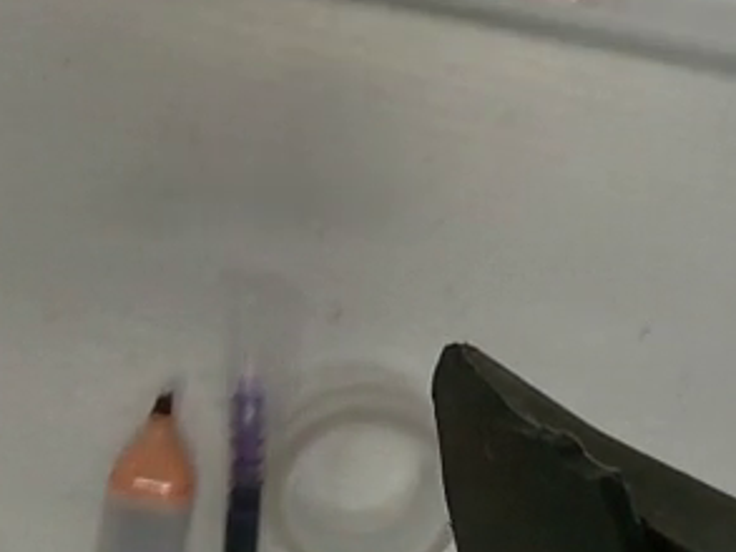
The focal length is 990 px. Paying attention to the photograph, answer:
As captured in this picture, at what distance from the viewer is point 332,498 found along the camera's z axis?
0.274m

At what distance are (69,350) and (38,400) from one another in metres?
0.017

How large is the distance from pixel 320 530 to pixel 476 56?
0.443 feet

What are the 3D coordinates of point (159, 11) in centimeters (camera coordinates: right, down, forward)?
(-5.4, -6.8, 24.8)

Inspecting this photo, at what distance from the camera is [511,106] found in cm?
26.0

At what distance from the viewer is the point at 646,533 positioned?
0.084m

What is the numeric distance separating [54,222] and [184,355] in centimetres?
5.0

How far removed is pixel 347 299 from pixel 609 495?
0.579 feet

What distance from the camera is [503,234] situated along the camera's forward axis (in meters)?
0.266

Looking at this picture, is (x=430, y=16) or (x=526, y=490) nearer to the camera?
(x=526, y=490)

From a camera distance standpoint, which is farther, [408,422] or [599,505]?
[408,422]

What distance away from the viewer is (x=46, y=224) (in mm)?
256

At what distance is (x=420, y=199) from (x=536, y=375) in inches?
2.27

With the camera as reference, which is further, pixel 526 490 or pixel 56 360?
pixel 56 360

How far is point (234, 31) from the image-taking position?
0.821 feet

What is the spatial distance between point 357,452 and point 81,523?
0.081m

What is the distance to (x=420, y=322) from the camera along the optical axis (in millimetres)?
269

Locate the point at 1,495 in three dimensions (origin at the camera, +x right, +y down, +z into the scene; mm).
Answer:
(-104, 62, 268)

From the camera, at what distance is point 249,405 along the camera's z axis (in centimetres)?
26.6

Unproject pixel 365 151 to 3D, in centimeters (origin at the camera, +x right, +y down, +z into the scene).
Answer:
(-0.1, -3.3, 25.9)

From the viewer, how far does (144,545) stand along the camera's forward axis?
26.8 cm
